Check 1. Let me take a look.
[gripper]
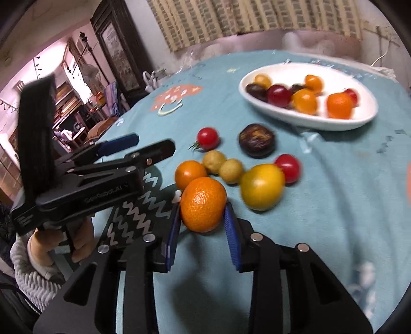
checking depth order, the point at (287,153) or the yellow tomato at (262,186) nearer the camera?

yellow tomato at (262,186)

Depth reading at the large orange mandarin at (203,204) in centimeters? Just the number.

10.9

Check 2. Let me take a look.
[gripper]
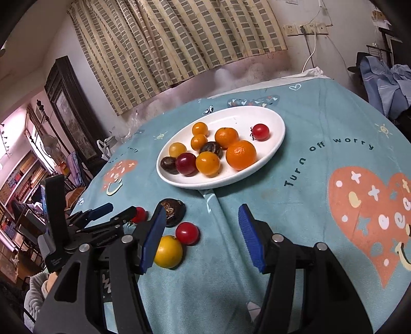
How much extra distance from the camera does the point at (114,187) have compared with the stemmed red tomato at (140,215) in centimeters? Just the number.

13.3

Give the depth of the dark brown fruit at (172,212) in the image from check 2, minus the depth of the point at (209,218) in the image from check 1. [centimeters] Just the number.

10.3

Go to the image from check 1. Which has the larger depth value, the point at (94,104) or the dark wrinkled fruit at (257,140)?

point at (94,104)

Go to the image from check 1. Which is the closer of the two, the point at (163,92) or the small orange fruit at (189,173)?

small orange fruit at (189,173)

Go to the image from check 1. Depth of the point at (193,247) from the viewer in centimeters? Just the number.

12.9

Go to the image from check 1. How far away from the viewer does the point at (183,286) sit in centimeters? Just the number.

10.4

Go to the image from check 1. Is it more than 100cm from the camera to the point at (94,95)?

Yes.

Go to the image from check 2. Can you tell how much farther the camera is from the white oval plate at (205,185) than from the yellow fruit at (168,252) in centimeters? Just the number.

4.7

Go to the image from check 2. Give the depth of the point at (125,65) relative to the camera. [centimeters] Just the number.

97.6

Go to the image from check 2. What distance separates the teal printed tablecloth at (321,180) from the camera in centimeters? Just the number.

15.1

